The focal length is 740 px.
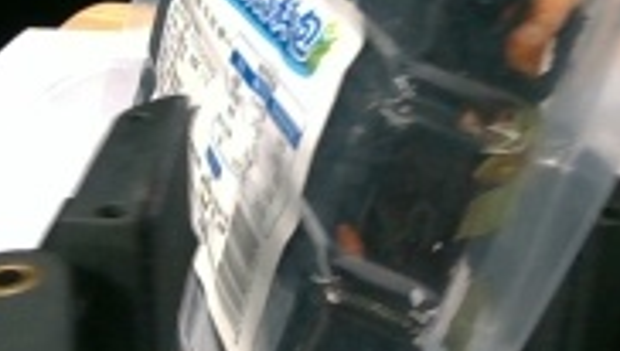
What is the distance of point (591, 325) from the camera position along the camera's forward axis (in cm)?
8.0

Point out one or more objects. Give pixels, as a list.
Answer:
- bag (362, 63)

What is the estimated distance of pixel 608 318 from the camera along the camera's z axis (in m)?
0.079

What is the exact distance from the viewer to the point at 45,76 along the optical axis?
1.507 feet

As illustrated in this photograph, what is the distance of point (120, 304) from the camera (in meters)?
0.076

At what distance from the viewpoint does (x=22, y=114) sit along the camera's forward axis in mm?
432
